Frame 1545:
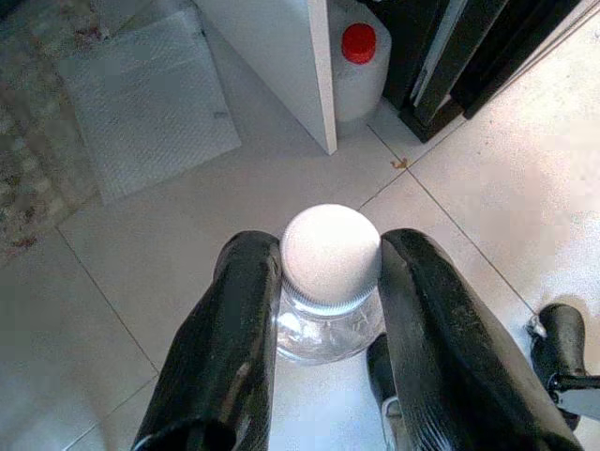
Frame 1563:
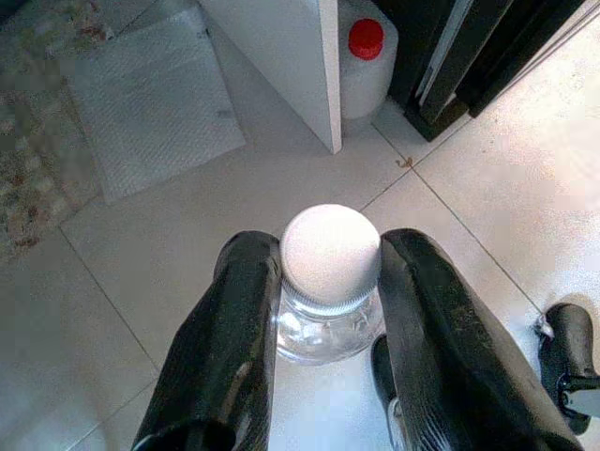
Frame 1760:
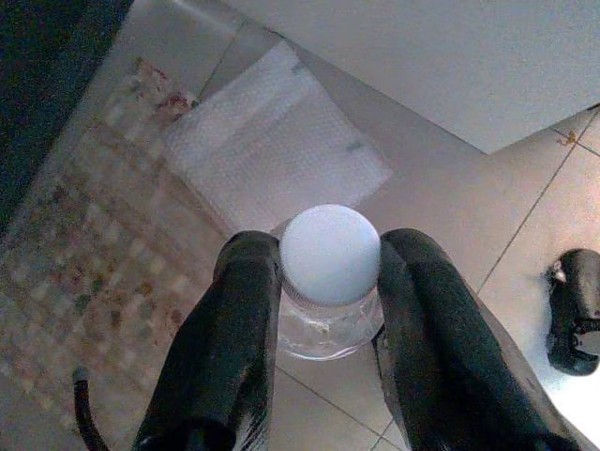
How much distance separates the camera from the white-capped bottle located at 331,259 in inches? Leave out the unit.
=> 3.7
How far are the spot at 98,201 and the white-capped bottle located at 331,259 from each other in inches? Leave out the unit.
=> 28.1
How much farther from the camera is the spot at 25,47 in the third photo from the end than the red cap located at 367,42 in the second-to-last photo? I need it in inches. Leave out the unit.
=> 13.6
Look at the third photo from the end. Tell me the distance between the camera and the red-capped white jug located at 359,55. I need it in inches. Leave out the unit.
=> 18.0
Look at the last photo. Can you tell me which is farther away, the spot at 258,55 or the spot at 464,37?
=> spot at 258,55
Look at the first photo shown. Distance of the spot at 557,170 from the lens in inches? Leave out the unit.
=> 25.8
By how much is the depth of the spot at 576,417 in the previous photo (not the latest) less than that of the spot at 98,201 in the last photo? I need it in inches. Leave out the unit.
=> 5.0
